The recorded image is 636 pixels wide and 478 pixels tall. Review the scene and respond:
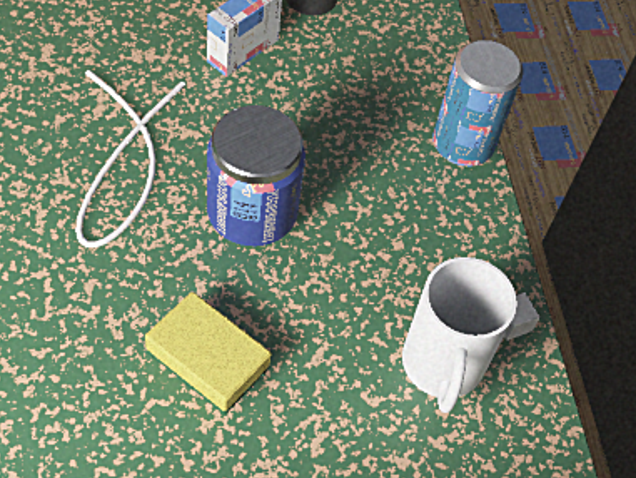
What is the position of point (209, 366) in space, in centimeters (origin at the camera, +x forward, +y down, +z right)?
(88.9, 10.8, -9.1)

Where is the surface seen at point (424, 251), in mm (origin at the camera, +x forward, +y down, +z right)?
(1009, 12, 103)

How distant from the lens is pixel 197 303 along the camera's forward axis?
0.92 metres

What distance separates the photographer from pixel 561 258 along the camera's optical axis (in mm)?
1770

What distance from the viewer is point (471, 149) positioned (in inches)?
41.02

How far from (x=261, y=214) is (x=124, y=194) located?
151mm

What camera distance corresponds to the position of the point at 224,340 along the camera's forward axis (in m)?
0.90

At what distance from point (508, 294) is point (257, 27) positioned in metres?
0.41

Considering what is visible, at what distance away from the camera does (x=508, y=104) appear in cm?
99.7

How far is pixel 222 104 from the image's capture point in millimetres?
1084

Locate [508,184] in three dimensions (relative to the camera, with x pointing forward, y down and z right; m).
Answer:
(1.063, -0.055, 0.194)

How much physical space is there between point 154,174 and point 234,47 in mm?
161

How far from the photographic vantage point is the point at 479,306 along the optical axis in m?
0.92

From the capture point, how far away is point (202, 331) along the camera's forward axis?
0.91m

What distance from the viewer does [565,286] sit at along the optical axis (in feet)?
5.79
